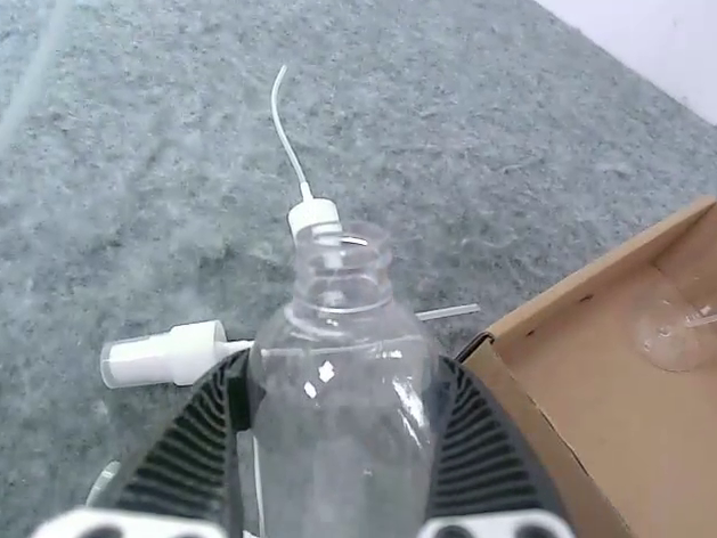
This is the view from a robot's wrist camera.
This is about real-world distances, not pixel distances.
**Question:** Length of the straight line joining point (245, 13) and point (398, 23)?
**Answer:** ~132 mm.

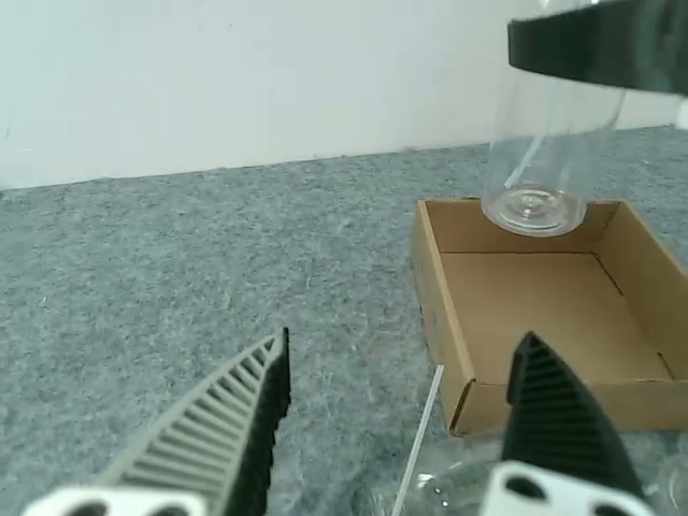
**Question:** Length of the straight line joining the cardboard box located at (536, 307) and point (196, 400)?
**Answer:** ~349 mm.

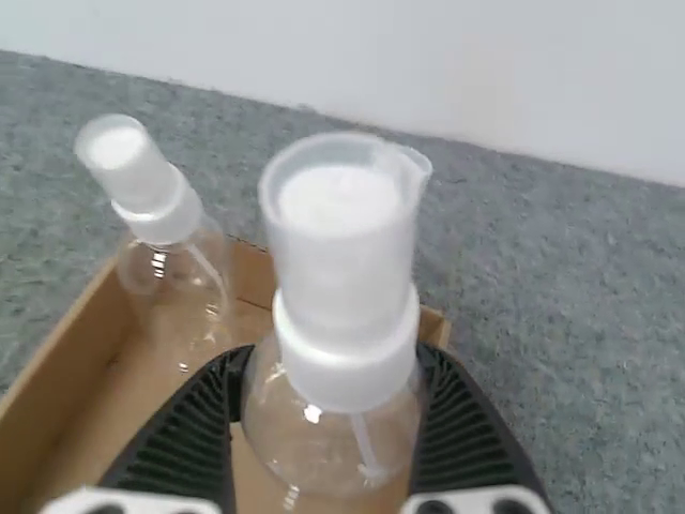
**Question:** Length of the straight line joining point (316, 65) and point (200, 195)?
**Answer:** ~149 mm.

